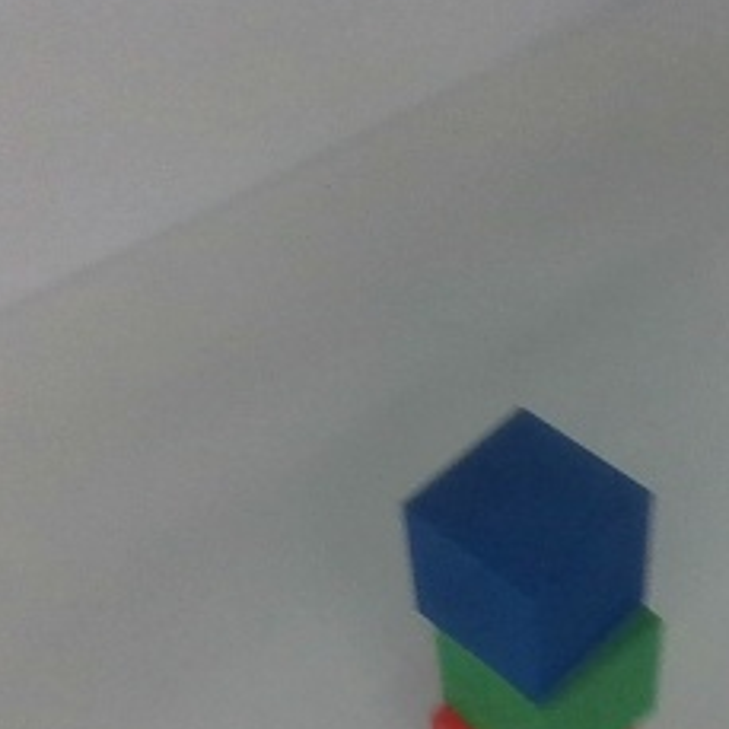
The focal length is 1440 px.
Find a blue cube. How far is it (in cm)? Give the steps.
Position in the image: (530, 517)
Edges: (445, 632), (609, 467)
Span in pixels = √((609 - 445)² + (632 - 467)²) = 233 px
Real span ≈ 6.9 cm
Distance from the camera = focal length · real span / span in pixels = 1440 · 6.9 / 233 = 42.6 cm
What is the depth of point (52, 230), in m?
0.65
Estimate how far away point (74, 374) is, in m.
0.64
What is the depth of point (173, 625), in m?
0.55
